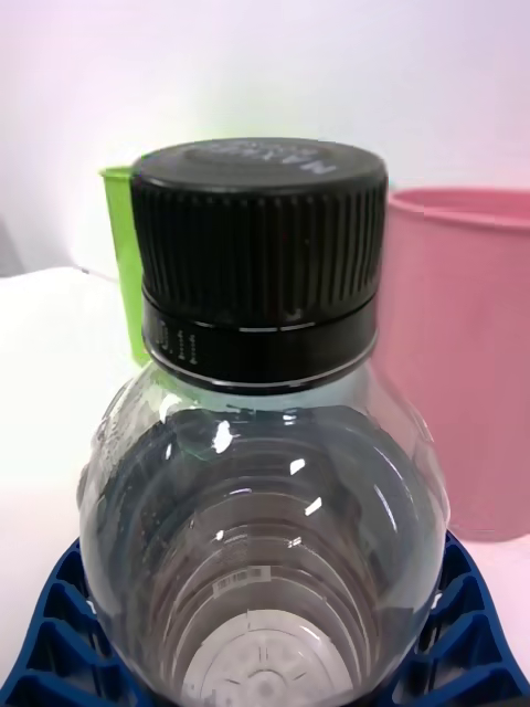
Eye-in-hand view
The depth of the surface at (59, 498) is 339mm.
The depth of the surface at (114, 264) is 786mm.
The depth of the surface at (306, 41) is 415mm.
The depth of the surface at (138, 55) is 563mm.
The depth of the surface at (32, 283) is 823mm.
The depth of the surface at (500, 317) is 230mm.
